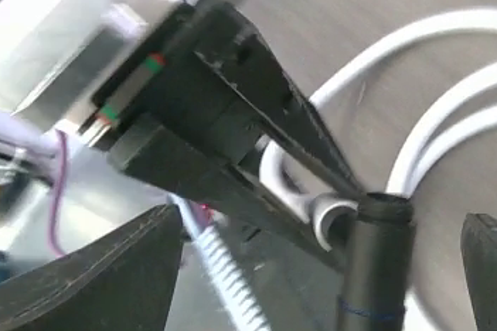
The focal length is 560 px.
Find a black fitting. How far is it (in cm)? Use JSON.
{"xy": [378, 256], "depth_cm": 18.4}
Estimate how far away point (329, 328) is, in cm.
44.4
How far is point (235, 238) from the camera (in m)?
0.535
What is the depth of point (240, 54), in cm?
19.2
